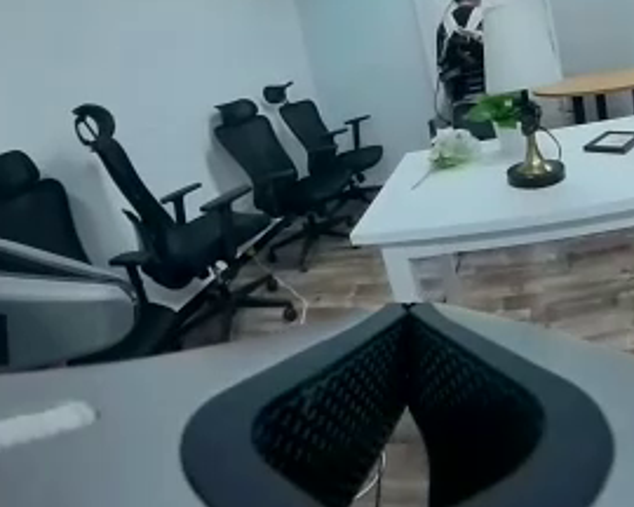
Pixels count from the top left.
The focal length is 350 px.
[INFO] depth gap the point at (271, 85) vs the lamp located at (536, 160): 2.11 m.
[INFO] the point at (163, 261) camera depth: 1.53 m.
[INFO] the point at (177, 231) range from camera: 1.70 m.
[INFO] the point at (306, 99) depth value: 2.89 m.
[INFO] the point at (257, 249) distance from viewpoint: 2.69 m.
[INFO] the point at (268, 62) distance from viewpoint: 2.70 m.
